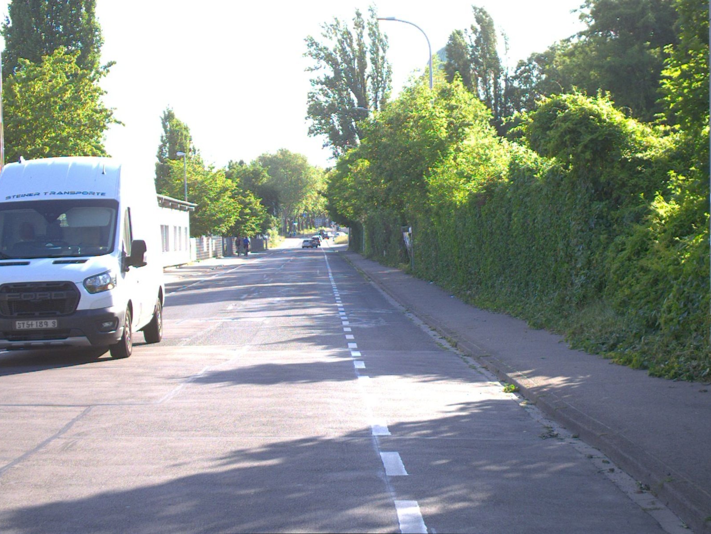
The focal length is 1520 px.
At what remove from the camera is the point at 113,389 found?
631 inches

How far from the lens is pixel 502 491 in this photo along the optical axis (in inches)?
372

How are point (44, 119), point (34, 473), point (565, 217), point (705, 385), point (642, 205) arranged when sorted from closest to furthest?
point (34, 473) → point (705, 385) → point (642, 205) → point (565, 217) → point (44, 119)

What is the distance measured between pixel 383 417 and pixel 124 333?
22.4 feet

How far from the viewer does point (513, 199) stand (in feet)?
104

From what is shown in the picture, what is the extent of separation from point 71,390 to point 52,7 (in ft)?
136

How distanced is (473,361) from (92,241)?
18.7ft

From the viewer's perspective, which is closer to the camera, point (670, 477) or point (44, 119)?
point (670, 477)

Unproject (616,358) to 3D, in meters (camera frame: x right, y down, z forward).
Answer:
(3.09, 1.08, 18.09)

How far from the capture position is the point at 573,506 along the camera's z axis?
902cm

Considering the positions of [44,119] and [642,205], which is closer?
[642,205]

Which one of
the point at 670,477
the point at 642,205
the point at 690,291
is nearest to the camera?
the point at 670,477

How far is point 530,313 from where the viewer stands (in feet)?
91.6

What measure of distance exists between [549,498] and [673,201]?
13615 mm

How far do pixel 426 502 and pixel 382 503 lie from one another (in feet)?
0.87

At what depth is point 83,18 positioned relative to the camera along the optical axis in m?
55.6

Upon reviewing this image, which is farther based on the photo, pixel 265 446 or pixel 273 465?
pixel 265 446

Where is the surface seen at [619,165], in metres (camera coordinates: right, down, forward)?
(3.95, -1.51, 22.83)

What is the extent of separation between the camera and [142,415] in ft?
45.1

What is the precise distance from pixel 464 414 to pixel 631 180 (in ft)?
31.9

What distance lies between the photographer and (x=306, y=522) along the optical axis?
8.46m

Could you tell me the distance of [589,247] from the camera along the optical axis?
22911 mm

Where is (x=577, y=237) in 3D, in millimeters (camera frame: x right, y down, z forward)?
(3499, -462, 24056)
